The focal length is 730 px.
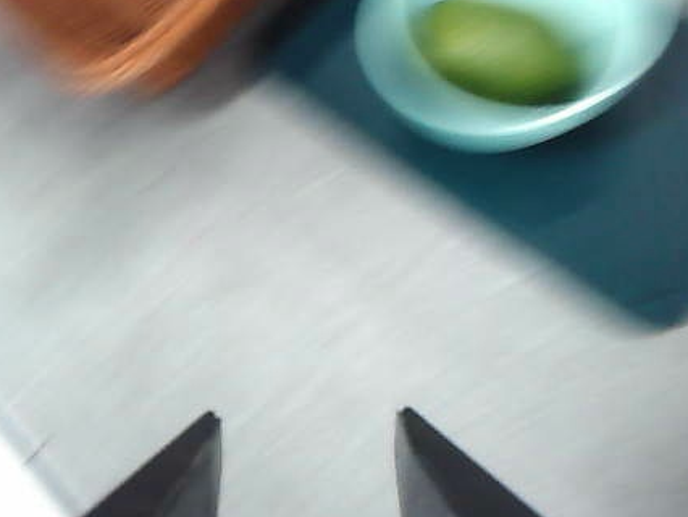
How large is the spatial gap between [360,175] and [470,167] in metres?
0.056

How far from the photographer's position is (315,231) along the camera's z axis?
376mm

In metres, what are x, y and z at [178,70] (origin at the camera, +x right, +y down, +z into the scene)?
(-0.093, -0.106, 0.406)

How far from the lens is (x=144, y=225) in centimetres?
39.4

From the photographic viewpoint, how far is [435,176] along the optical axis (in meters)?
0.373

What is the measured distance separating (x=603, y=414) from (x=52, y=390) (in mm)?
266

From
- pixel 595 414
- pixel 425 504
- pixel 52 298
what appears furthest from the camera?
pixel 52 298

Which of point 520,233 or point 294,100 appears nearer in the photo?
point 520,233

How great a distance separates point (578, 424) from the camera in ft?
1.061

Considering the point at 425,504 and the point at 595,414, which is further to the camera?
the point at 595,414

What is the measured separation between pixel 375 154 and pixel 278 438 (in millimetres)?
155

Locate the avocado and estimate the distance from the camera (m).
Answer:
(496,49), 0.337 m

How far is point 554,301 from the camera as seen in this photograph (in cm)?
34.4

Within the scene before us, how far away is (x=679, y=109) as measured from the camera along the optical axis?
36.4 cm

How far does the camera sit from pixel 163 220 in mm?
393

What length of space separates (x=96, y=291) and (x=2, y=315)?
5.5 centimetres

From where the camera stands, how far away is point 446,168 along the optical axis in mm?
374

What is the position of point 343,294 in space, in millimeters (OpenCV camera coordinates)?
(0, 18, 361)
